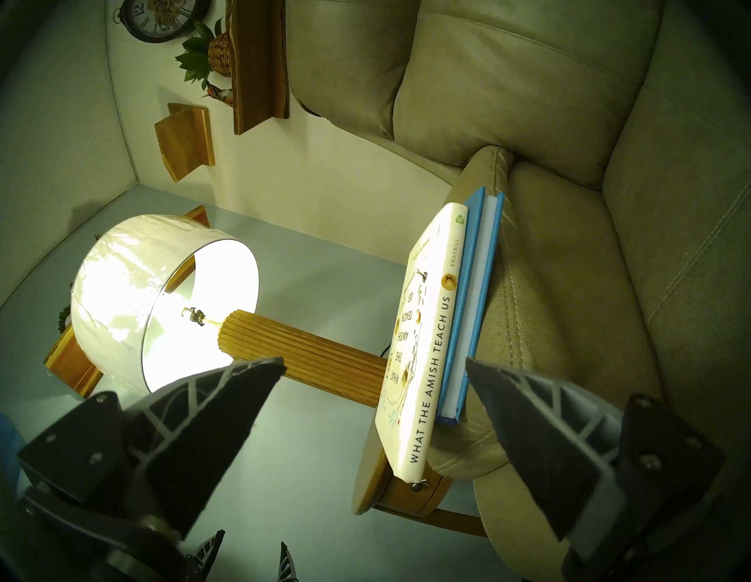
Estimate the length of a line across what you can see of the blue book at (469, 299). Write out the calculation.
True size ≈ 15.6 cm
Edges: (452, 424), (485, 193)
Size in the image = √((485 - 452)² + (424 - 193)²) = 233 px
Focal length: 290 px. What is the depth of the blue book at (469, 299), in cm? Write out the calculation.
Distance from the camera = focal length × true size / size in the image = 290 × 15.6 / 233 = 19.4 cm
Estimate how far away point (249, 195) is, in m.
1.467
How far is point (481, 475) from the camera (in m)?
0.212
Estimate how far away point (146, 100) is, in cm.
120.7
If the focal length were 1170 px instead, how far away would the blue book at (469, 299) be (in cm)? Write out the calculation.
Distance from the camera = focal length × true size / size in the image = 1170 × 15.6 / 233 = 78.3 cm
